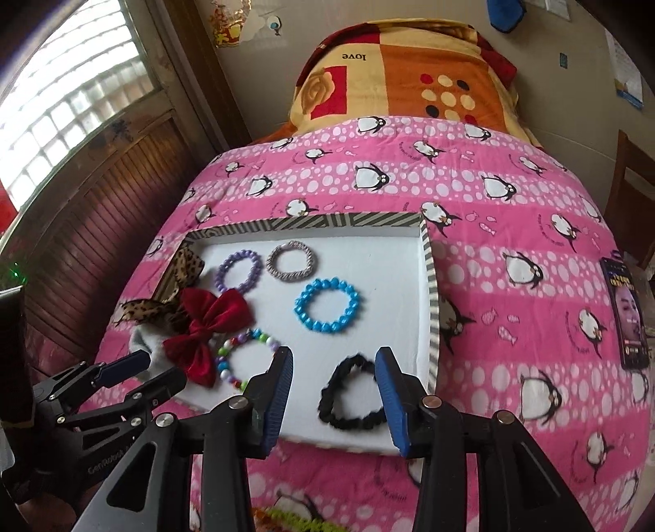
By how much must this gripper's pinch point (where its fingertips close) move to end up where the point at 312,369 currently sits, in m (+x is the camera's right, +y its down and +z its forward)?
(-0.016, 0.035, 0.089)

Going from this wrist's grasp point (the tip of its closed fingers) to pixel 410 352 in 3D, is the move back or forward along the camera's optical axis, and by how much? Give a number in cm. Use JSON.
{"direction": "forward", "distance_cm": 7.8}

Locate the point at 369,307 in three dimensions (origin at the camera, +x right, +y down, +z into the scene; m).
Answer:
(0.038, 0.017, 0.240)

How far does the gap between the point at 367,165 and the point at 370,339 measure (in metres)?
0.269

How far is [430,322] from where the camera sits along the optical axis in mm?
197

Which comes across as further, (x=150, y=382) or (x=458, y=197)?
(x=458, y=197)

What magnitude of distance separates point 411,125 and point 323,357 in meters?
0.399

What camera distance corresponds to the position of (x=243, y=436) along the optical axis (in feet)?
0.220

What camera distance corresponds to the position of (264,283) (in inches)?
11.25

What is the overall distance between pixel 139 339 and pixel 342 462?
0.837ft

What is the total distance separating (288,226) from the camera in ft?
0.975

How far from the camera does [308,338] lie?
0.775 ft

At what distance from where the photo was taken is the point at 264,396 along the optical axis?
8.3 cm

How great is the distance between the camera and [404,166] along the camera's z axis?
0.335m

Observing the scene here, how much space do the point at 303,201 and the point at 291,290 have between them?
0.158 m

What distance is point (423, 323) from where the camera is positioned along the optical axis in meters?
0.216

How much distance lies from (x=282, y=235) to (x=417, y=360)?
0.217 m

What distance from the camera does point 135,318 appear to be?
0.716ft

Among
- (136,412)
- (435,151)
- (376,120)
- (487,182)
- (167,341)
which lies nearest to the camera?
(136,412)

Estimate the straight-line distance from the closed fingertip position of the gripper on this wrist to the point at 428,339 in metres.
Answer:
0.103

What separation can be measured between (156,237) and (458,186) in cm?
54.0

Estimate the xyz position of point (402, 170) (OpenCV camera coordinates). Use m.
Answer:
(0.109, -0.178, 0.335)

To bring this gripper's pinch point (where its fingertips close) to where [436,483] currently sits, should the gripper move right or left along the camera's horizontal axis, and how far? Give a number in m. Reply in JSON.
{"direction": "right", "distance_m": 0.025}

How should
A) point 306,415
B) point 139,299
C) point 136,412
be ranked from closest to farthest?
point 136,412 → point 306,415 → point 139,299

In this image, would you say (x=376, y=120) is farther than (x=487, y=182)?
Yes

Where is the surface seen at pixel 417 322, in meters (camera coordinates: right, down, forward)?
(0.081, 0.029, 0.221)

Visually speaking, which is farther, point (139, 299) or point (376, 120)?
point (376, 120)
